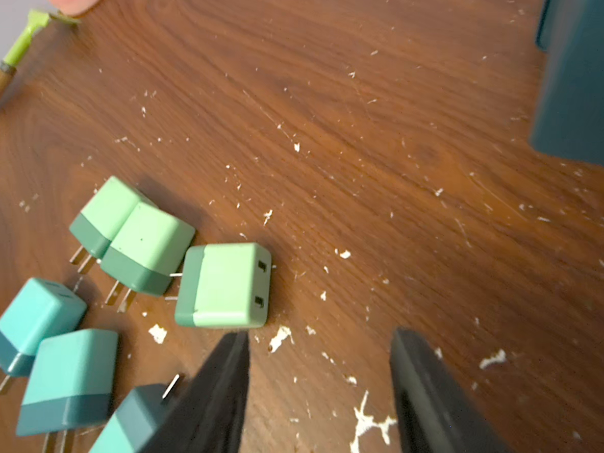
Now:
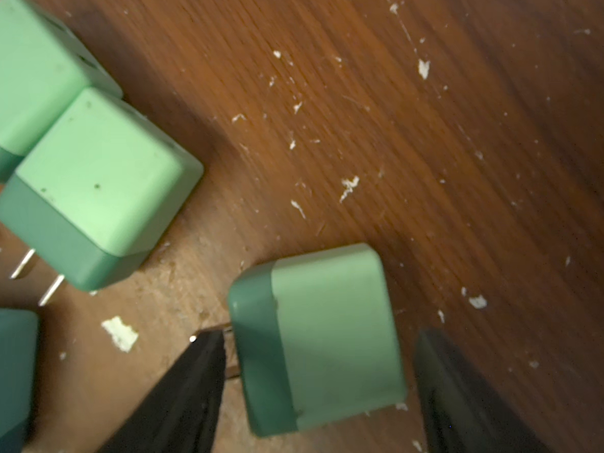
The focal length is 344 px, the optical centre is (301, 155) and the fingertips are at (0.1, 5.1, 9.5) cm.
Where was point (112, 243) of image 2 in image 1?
[148, 263]
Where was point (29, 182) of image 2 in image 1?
[115, 247]
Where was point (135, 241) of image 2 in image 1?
[159, 262]
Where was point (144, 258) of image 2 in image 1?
[168, 283]
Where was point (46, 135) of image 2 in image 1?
[122, 226]
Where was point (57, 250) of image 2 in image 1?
[126, 275]
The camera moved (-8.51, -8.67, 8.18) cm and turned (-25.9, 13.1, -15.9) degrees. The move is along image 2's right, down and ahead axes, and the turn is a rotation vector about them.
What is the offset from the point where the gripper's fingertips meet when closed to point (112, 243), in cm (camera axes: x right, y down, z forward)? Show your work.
Match in image 1: (148, 263)
Lens distortion: small
Without the rotation = (148, 263) rotated by (25.9, -13.1, 15.9) degrees = (38, 45)
Parallax in y = 45 - 243 = -198 px
Pixels from centre = 45 - 155 = -110 px
Depth = (focal length · move down - pixels from centre · move ahead) / parallax = (344 · (-8.67) - (-110) · 8.18) / (-198) = (-2982.48 - (-899.8)) / (-198) = -2082.68 / (-198) = 10.5 cm
Right of the camera ≈ -5.8 cm
Down from the camera ≈ 2.5 cm
From the fingertips = (right, down, depth) - fingertips = (-5.8, 2.5, 10.5) - (0.1, 5.1, 9.5) = (-5.9, -2.6, 1.0) cm
Between the fingers? no
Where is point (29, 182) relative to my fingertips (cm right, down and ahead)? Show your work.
Match in image 1: (115, 247)
Lens distortion: small
Without the rotation = (115, 247) rotated by (25.9, -13.1, 15.9) degrees = (-7, 14)
Parallax in y = 14 - 182 = -168 px
Pixels from centre = 14 - 155 = -141 px
Depth = (focal length · move down - pixels from centre · move ahead) / parallax = (344 · (-8.67) - (-141) · 8.18) / (-168) = (-2982.48 - (-1153.38)) / (-168) = -1829.1 / (-168) = 10.9 cm
Right of the camera = (x - centre x) · depth / focal length = (29 - 301) · 10.9 / 344 = -8.6 cm
Down from the camera = (y - centre y) · depth / focal length = (182 - 155) · 10.9 / 344 = 0.9 cm
From the fingertips = (right, down, depth) - fingertips = (-8.6, 0.9, 10.9) - (0.1, 5.1, 9.5) = (-8.7, -4.2, 1.4) cm
Between the fingers? no
